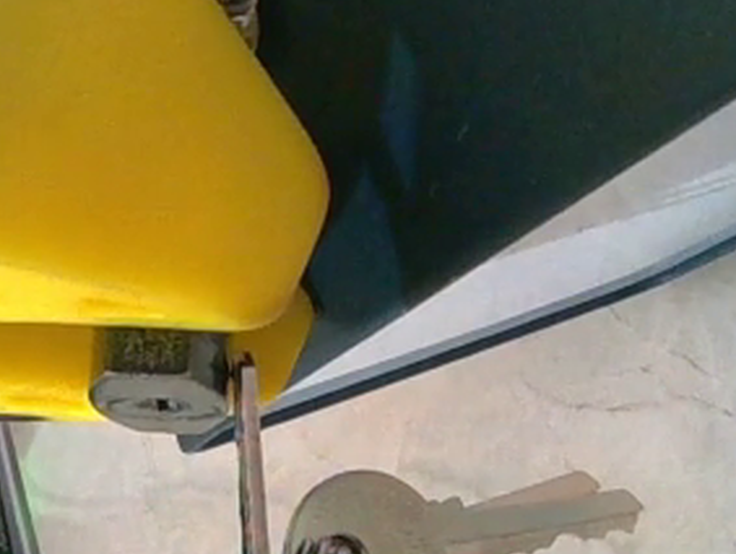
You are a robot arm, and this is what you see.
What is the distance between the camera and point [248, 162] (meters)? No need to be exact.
approx. 0.08 m
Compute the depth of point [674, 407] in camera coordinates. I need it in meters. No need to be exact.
approx. 0.23 m
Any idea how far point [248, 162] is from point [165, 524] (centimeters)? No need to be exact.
approx. 31 cm
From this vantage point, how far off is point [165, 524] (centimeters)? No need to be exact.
approx. 36 cm
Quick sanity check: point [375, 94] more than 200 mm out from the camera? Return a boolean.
false
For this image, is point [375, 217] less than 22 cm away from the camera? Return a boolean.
true
